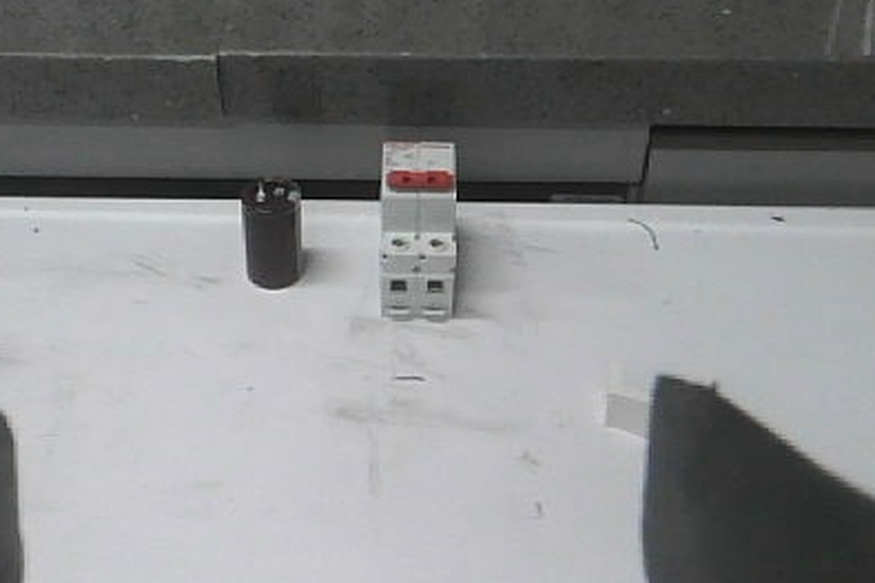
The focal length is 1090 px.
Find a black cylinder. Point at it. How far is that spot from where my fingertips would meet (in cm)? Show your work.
Where the fingertips would meet: pixel (346, 489), depth ≈ 11.7 cm
Black cylinder: pixel (269, 198), depth ≈ 52.8 cm
Ahead = object depth − fingertip depth = 52.8 − 11.7 = 41.1 cm
Right of the fingertips ≈ -2.7 cm
Down from the fingertips ≈ -2.8 cm
Distance = √(ahead² + right² + down²) = √(41.1² + (-2.7)² + (-2.8)²) = 41.3 cm
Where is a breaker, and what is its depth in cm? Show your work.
Position in the image: (417, 176)
Opposite edges: (419, 142), (419, 315)
Size in the image = 315 − 142 = 173 px
Actual size ≈ 8.3 cm
Distance from the camera = focal length × actual size ÷ size in the image = 1090 × 8.3 ÷ 173 = 52.3 cm
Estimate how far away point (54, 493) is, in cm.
45.5
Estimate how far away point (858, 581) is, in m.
0.078
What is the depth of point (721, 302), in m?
0.531
